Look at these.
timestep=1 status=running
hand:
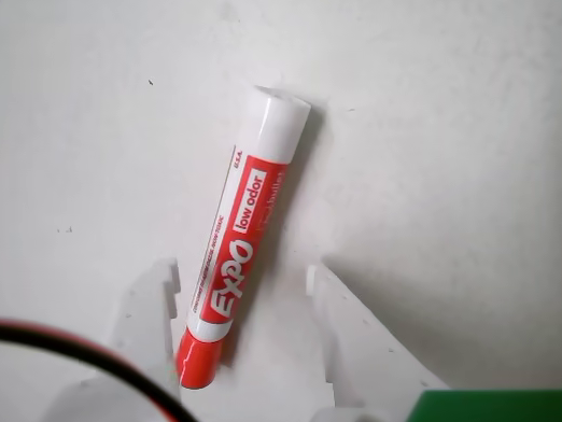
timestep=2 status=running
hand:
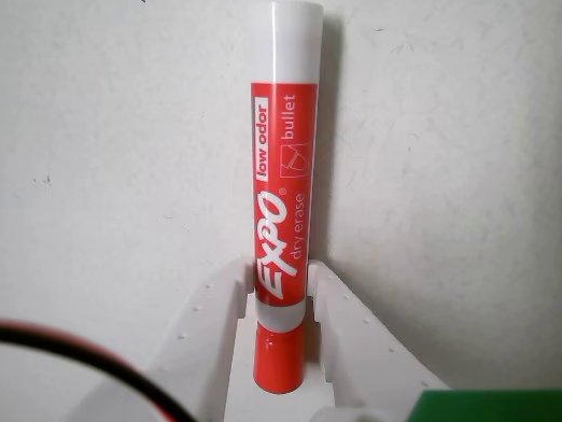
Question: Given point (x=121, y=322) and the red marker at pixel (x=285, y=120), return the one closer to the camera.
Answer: The red marker at pixel (x=285, y=120)

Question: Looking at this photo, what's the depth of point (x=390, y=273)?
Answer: ~0.117 meters

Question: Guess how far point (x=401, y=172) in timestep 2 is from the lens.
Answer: ~0.106 meters

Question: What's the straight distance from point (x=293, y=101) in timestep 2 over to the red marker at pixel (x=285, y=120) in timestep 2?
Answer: ~0.005 meters

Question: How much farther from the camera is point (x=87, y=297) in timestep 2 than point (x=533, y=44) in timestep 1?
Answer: 0.061 meters

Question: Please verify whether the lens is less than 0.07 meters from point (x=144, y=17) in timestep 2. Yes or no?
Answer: No

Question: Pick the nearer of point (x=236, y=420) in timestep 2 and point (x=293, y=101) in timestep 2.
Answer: Point (x=293, y=101) in timestep 2

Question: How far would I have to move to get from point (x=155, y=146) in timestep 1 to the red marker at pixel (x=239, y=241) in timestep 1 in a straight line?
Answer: ~0.053 meters

